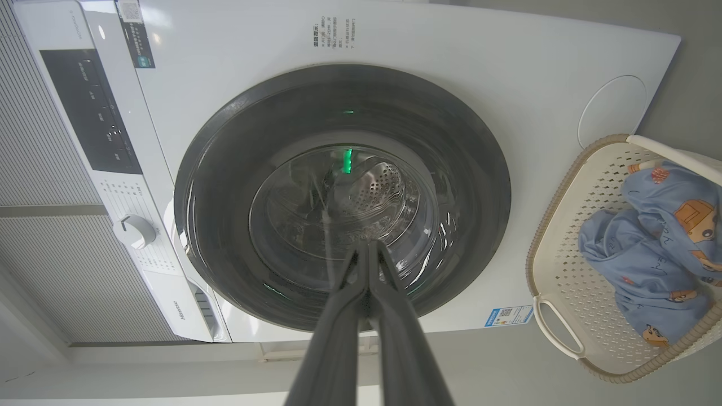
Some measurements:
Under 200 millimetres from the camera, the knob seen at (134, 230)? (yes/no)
No.

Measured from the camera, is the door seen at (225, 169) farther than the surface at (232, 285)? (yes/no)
No.

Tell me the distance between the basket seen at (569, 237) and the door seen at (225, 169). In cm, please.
About 54 centimetres.

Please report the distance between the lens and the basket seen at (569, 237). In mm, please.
About 462 millimetres.

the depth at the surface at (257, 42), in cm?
About 31 centimetres.

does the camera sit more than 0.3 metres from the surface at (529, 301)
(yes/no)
Yes.

